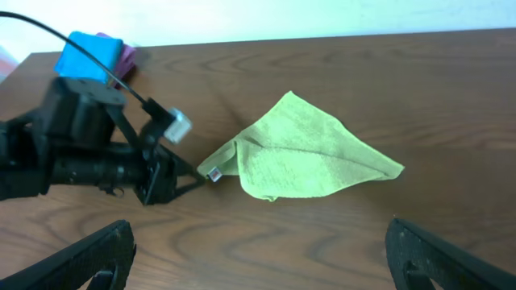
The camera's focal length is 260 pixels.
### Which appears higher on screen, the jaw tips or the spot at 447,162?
the spot at 447,162

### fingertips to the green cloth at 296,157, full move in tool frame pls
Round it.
right 0.07 meters, then down 0.15 meters, then forward 0.36 meters

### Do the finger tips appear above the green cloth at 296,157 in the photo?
no

